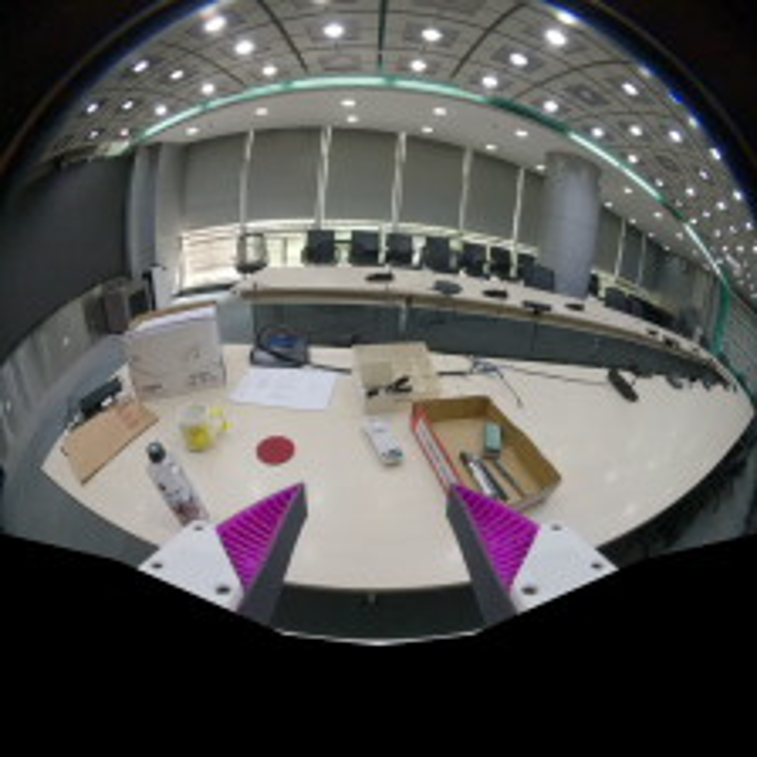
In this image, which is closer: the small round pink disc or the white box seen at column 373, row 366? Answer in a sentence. The nearer one is the small round pink disc.
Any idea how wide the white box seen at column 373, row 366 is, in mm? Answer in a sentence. That'd be about 217 mm.
